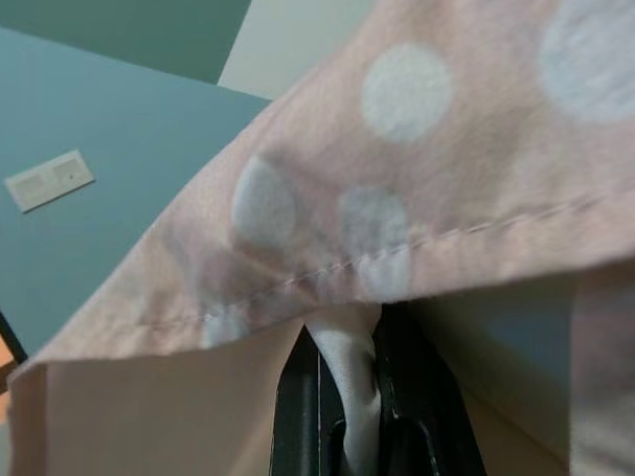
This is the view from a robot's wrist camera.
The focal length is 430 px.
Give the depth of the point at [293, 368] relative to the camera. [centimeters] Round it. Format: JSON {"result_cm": 7}
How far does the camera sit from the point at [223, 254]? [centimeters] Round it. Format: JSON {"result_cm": 7}
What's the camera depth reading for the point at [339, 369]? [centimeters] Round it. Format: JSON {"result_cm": 7}
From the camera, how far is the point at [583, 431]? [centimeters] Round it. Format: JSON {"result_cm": 7}
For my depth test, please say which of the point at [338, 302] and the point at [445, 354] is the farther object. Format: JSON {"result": "point at [445, 354]"}
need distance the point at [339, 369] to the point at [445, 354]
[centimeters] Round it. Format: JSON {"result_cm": 3}
